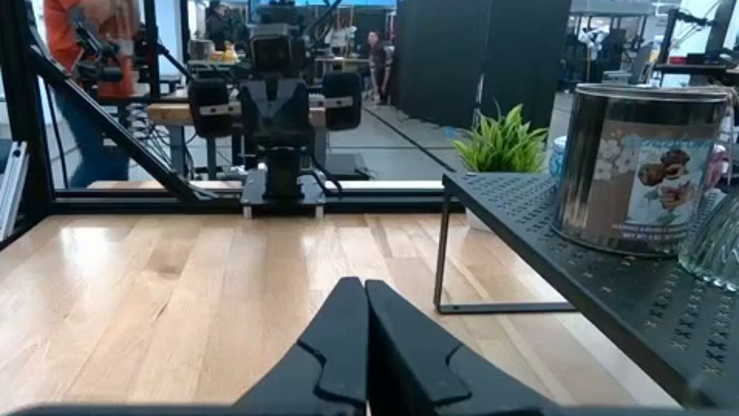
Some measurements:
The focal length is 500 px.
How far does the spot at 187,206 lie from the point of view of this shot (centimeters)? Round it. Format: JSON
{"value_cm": 73}
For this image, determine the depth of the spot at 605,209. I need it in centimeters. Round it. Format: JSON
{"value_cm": 30}
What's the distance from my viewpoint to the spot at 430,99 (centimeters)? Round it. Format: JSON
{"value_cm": 472}
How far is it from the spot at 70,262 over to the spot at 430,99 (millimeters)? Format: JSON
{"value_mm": 4388}
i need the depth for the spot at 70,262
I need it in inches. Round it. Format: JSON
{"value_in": 22}
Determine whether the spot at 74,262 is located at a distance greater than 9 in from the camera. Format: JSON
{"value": true}
